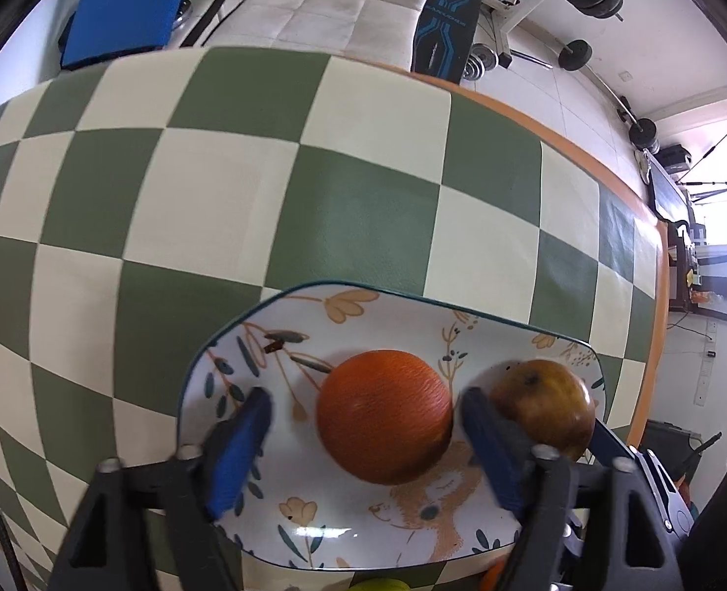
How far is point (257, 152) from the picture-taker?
0.13m

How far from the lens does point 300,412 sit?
0.13 meters

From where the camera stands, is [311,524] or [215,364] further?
[311,524]

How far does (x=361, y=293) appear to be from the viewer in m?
0.12

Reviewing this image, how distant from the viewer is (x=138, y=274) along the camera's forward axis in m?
0.12

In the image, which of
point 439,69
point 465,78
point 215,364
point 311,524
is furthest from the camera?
point 465,78

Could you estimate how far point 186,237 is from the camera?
0.13 meters

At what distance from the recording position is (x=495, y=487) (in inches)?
2.92

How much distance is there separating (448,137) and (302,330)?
138 millimetres

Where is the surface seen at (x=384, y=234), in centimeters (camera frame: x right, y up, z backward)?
(1.1, 3.1, -15.0)

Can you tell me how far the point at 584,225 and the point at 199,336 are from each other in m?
0.27

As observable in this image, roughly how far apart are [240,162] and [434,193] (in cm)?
10.4

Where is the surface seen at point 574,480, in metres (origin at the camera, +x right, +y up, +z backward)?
(0.058, -0.050, -0.055)

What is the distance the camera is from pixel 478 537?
14.7 centimetres

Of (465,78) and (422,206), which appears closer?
(422,206)

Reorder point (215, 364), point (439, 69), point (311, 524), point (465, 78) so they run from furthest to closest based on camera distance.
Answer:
1. point (465, 78)
2. point (439, 69)
3. point (311, 524)
4. point (215, 364)

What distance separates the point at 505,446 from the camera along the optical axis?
0.08 metres

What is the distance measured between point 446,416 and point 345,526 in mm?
103

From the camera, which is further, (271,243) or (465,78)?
(465,78)

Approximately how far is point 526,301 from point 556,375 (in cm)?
6.6

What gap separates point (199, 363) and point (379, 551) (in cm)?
14.6

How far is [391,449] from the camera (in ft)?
0.31

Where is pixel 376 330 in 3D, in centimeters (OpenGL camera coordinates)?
(0.6, -1.5, -13.3)
